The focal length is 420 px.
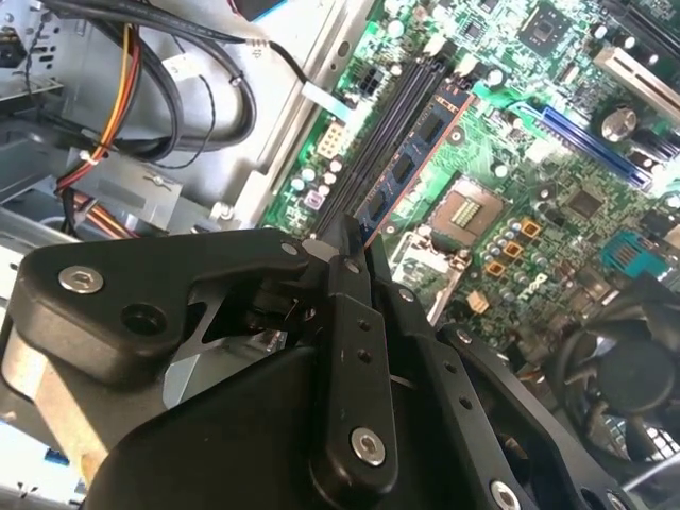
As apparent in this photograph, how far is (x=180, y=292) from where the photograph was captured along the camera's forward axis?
77 mm

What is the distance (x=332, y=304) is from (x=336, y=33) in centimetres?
20.4

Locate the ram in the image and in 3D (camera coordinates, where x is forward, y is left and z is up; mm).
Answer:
(409, 160), at (165, -28, 37)

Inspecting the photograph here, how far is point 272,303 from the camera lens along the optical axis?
110mm

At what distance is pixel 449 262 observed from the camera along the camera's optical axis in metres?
0.300

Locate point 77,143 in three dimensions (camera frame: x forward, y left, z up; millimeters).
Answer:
(221, 140, 59)

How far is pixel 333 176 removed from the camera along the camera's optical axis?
0.863 ft

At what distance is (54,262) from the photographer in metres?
0.068

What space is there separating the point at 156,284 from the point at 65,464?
16.1cm

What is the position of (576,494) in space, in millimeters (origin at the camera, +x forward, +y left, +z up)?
(74, -42, -43)

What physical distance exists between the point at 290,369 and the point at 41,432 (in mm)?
44

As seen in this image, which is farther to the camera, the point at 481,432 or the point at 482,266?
the point at 482,266

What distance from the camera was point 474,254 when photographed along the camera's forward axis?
0.303 meters

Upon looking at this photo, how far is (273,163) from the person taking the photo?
280 millimetres

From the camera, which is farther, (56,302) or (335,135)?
(335,135)

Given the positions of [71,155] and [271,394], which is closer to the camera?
[271,394]

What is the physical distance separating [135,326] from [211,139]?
0.732ft

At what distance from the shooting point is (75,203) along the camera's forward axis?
0.779 ft
